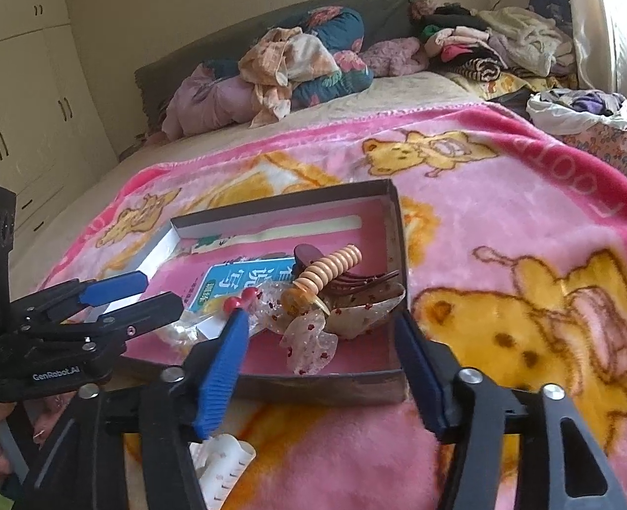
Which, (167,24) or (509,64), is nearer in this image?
(509,64)

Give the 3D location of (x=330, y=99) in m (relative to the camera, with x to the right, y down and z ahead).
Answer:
(0.063, -0.610, 1.077)

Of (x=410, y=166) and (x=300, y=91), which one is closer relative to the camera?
(x=410, y=166)

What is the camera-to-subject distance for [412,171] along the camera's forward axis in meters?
0.39

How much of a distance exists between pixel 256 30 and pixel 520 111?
5.566 ft

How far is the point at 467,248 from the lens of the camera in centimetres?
24.6

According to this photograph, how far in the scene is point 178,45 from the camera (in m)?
1.81

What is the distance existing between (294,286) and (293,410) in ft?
0.27

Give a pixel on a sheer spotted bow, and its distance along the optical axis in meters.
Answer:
(309, 341), 0.170 meters

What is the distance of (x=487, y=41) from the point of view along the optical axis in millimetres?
1051

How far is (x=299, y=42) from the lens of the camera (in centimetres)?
98.9

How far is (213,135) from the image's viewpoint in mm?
1196

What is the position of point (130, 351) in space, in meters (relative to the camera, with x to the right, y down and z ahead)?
(-0.183, 0.098, 0.252)

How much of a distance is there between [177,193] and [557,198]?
65.8 centimetres

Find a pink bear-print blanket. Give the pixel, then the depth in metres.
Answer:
(545,311), 0.171 metres

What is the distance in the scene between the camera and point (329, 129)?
0.66 meters

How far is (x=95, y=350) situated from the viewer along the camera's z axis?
0.364 feet

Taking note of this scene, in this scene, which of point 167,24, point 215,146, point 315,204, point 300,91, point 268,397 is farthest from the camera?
point 167,24

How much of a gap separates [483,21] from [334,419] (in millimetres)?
1929
